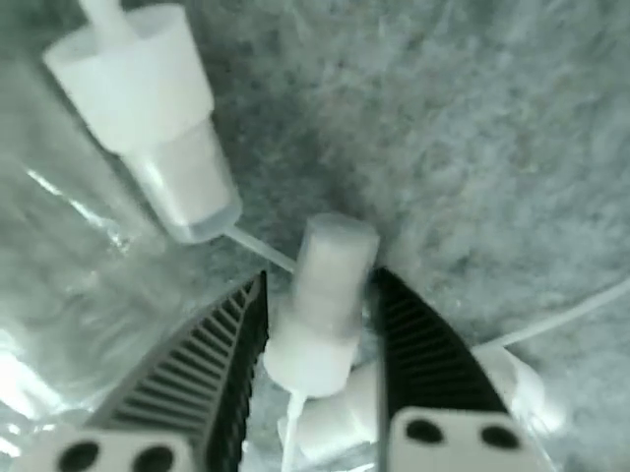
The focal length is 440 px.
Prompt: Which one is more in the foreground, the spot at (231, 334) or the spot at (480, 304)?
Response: the spot at (231, 334)

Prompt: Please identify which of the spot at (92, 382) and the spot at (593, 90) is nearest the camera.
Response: the spot at (593, 90)

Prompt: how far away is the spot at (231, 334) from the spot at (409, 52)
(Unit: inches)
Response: 3.1 in

